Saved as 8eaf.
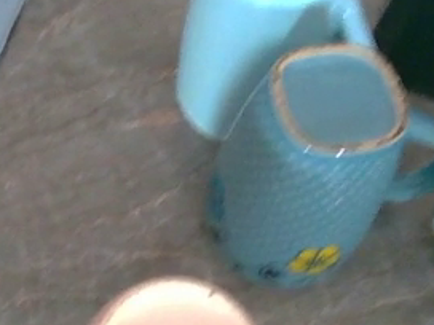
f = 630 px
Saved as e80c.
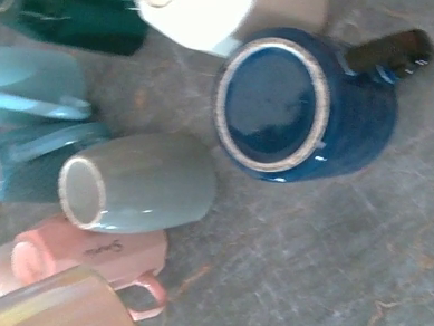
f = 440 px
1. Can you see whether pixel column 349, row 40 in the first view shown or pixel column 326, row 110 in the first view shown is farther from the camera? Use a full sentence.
From the camera's viewpoint, the farther of pixel column 349, row 40 in the first view shown and pixel column 326, row 110 in the first view shown is pixel column 349, row 40 in the first view shown.
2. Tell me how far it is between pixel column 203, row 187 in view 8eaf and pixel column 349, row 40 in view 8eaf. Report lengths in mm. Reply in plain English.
Straight-line distance, pixel column 203, row 187 in view 8eaf to pixel column 349, row 40 in view 8eaf: 104 mm.
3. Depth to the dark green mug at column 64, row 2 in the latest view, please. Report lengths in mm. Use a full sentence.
Seen from the camera, the dark green mug at column 64, row 2 in the latest view lies at a depth of 344 mm.
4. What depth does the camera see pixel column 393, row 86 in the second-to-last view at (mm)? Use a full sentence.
Pixel column 393, row 86 in the second-to-last view appears at a camera distance of 255 mm.
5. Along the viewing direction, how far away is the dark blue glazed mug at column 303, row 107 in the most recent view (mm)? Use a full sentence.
The range from the camera to the dark blue glazed mug at column 303, row 107 in the most recent view is 223 mm.
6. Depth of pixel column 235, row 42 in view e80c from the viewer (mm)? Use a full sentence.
Pixel column 235, row 42 in view e80c appears at a camera distance of 264 mm.
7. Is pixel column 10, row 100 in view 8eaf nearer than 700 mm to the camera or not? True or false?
true
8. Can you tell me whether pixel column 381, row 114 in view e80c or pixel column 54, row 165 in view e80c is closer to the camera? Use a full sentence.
Measured from the camera, the closer of pixel column 381, row 114 in view e80c and pixel column 54, row 165 in view e80c is pixel column 381, row 114 in view e80c.
